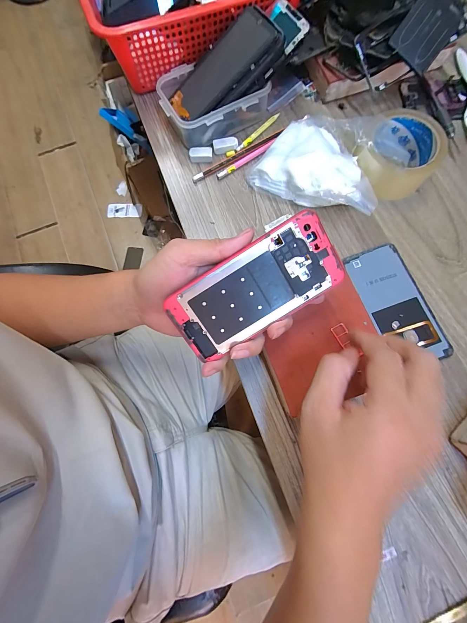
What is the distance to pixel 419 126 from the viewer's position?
13.81 inches

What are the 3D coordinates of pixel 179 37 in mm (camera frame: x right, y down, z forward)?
(-70, -357, 360)

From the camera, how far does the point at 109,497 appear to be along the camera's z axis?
0.273 meters

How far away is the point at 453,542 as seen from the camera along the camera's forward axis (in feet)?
0.895

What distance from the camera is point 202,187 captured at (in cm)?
38.6

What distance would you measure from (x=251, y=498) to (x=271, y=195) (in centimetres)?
45.0

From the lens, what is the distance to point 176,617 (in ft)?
1.542

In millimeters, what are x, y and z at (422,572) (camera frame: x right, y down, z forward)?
(182, 252, 266)

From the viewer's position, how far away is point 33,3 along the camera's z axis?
155.1 cm

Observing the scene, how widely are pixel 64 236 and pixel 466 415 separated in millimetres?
1442

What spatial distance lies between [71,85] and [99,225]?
792 millimetres

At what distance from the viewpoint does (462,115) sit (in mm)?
392

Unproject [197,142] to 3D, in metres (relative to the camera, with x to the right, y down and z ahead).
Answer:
(-0.050, -0.237, 0.386)

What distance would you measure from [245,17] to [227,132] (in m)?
0.123

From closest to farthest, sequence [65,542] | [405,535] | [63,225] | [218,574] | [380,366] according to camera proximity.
[380,366] → [65,542] → [405,535] → [218,574] → [63,225]

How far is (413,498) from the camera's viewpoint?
0.282m

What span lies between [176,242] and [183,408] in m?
0.293

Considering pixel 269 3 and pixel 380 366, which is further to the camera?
pixel 269 3

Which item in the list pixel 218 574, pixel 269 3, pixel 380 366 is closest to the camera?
pixel 380 366

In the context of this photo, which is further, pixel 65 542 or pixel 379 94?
pixel 379 94

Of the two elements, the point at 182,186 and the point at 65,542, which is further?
the point at 182,186

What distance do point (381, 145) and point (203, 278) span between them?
297 millimetres

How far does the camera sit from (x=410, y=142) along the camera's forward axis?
370 mm
